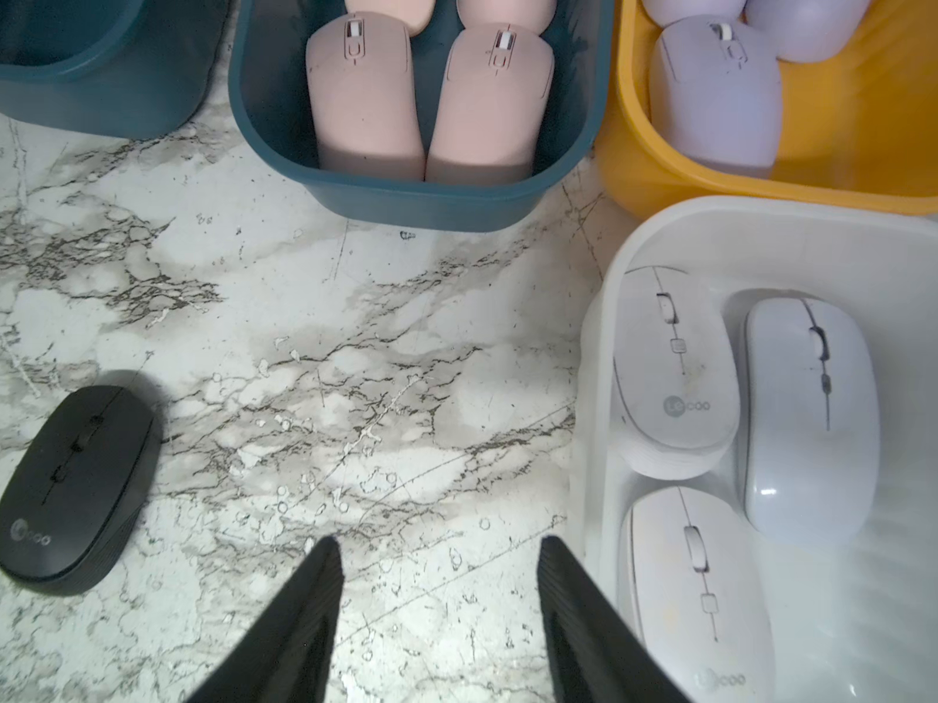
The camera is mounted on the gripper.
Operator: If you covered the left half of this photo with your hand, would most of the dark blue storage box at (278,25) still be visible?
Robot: no
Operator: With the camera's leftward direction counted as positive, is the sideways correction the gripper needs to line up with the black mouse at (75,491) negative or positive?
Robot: positive
